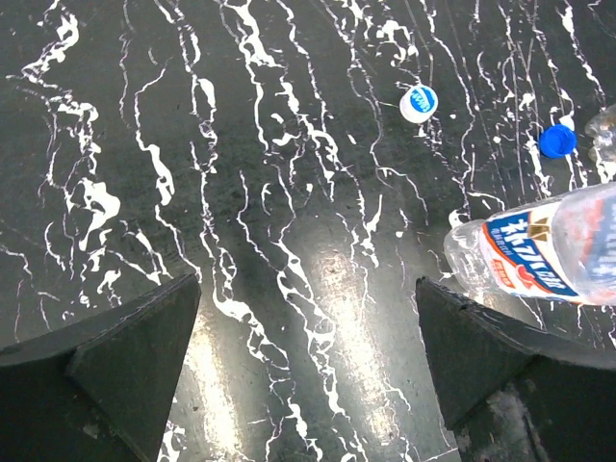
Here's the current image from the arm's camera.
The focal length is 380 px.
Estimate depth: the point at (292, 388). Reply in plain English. Looking through the camera, the point at (292, 388) is about 0.314m away.
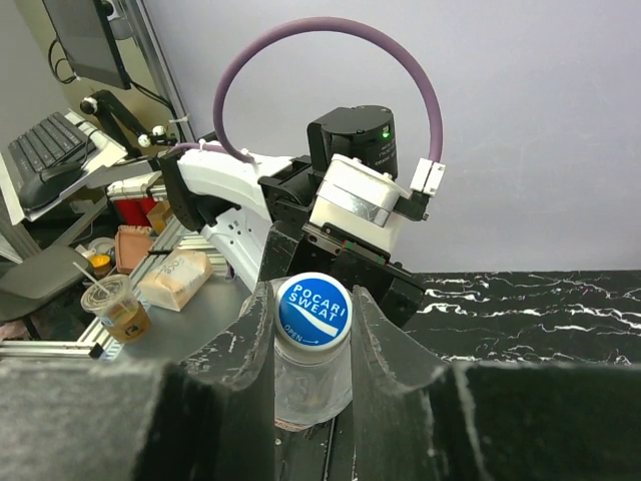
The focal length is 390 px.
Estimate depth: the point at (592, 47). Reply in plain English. Looking through the camera, the point at (592, 47) is about 0.586m away.
